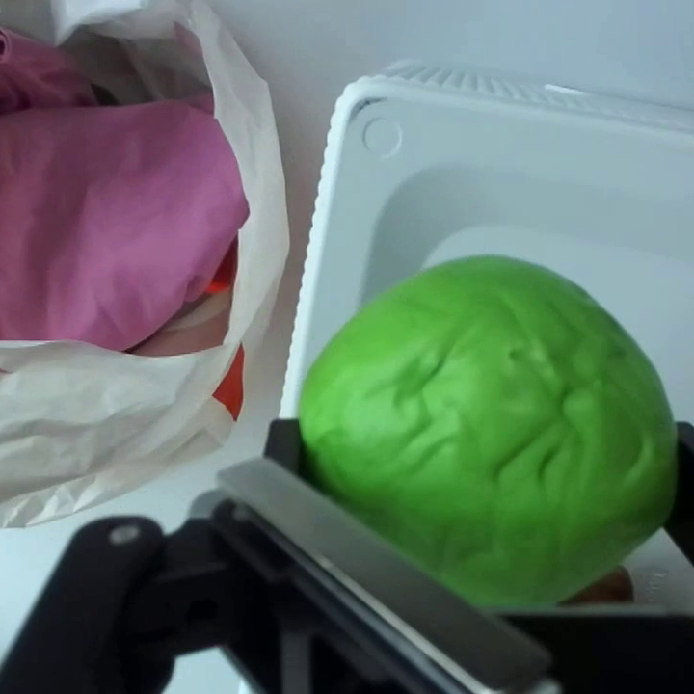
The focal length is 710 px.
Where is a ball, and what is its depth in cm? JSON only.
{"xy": [489, 415], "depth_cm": 12.1}
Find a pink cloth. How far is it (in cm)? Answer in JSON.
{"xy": [84, 212], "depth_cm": 40.6}
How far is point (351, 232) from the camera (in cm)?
26.4
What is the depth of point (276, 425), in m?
0.15
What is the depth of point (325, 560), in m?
0.09
